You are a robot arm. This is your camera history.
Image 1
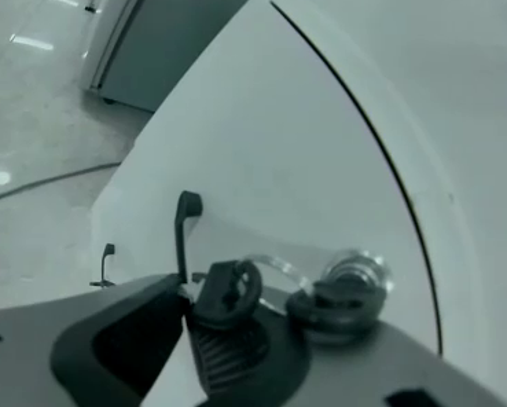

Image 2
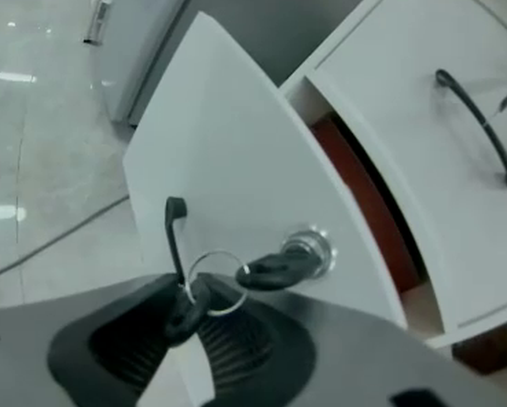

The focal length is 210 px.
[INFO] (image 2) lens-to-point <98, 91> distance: 20 inches
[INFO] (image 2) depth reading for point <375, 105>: 7 inches
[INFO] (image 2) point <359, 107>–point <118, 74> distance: 21 inches
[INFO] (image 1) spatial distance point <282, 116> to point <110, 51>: 18 inches
